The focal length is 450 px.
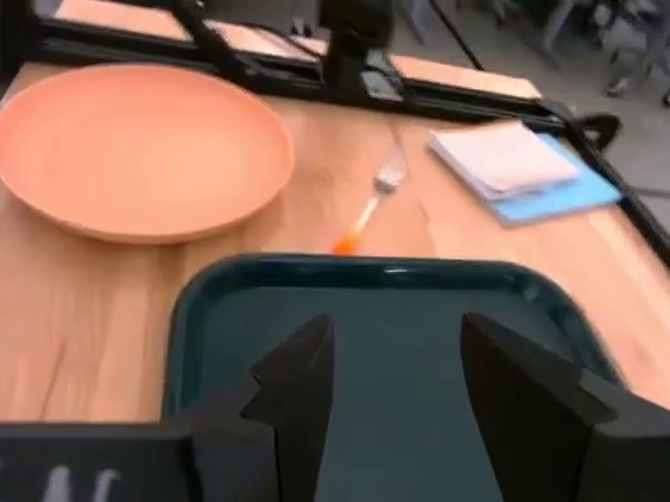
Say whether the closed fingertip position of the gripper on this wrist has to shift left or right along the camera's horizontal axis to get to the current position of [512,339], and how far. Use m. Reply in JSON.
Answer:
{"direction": "right", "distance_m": 0.020}

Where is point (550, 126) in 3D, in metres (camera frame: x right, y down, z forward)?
(0.315, -0.182, 0.646)

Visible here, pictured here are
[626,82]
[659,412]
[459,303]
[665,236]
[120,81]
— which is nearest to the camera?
[659,412]

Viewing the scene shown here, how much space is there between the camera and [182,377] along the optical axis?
0.282 meters

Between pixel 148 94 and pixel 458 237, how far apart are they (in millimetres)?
352

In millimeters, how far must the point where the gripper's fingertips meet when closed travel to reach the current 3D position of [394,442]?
221

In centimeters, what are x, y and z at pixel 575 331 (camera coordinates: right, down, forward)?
(21.4, 7.1, 39.0)

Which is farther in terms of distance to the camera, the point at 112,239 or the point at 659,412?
the point at 112,239

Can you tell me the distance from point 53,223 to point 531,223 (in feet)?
1.516

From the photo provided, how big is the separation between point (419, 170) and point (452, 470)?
12.92 inches

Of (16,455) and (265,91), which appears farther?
(265,91)

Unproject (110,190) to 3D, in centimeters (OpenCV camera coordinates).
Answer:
(-19.2, -5.2, 39.3)

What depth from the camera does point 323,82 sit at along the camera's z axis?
56.3cm

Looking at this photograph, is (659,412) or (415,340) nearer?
(659,412)

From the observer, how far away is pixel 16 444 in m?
0.036

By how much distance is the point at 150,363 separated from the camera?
300 millimetres

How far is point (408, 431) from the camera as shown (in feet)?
1.005

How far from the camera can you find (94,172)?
0.402 meters

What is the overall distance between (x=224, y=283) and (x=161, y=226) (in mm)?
84

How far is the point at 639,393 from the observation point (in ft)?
1.225

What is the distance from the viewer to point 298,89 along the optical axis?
21.73 inches

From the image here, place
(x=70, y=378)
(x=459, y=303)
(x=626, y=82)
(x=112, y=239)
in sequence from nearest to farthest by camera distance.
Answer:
(x=70, y=378) < (x=112, y=239) < (x=459, y=303) < (x=626, y=82)

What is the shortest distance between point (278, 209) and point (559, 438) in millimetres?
376

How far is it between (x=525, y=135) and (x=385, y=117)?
19.2cm

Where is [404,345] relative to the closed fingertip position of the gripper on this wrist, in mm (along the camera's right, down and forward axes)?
(40, 55, 244)

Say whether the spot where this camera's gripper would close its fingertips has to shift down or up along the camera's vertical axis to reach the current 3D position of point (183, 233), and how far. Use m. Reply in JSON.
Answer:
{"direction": "up", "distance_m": 0.033}

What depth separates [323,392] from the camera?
8.7 centimetres
